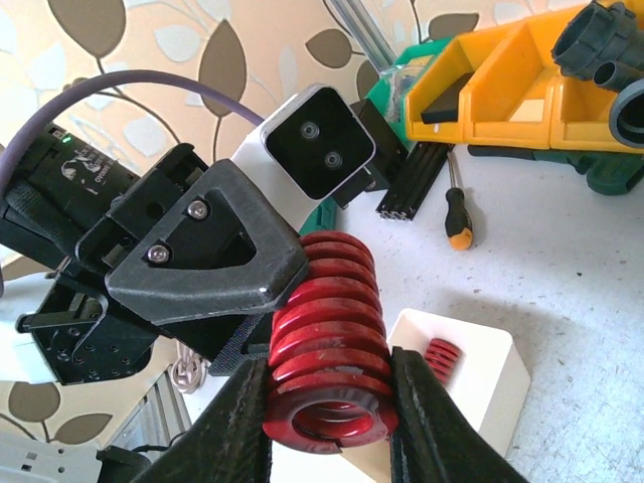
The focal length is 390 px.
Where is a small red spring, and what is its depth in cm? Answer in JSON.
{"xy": [441, 354], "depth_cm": 37.4}
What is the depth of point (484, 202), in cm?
48.1
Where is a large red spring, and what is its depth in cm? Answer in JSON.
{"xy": [329, 396], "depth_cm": 7.9}
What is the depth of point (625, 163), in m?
0.369
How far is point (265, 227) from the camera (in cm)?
11.3
